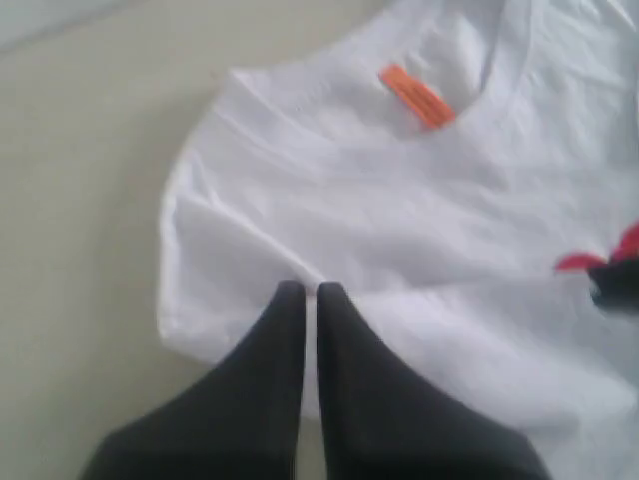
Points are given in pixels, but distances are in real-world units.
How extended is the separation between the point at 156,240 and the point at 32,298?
51mm

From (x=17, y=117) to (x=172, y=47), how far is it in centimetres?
7.4

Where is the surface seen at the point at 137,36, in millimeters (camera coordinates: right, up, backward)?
(-85, 85, -234)

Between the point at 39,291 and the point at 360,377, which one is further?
the point at 39,291

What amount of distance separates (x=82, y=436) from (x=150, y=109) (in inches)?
5.38

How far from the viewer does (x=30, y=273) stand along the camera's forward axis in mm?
198

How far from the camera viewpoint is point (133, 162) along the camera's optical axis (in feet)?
0.70

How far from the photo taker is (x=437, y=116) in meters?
0.24

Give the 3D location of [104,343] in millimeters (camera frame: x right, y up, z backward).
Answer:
(-84, -49, -195)

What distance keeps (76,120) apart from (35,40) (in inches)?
1.77

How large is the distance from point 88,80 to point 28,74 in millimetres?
25

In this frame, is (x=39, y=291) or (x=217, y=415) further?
(x=39, y=291)

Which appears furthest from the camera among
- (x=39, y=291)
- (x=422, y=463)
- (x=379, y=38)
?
(x=379, y=38)

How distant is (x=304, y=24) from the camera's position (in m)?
0.26

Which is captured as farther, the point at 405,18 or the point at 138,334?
the point at 405,18

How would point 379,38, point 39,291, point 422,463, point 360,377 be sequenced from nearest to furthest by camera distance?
point 422,463 → point 360,377 → point 39,291 → point 379,38

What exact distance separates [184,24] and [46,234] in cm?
11.7

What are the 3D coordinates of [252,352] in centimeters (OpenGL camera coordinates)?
(-1.1, -2.3, -8.3)

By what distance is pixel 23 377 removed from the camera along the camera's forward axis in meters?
0.19

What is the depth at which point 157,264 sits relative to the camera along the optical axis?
8.01 inches

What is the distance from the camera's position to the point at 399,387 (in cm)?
7.1

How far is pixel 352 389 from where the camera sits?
7.0 cm

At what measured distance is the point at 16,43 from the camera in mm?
223
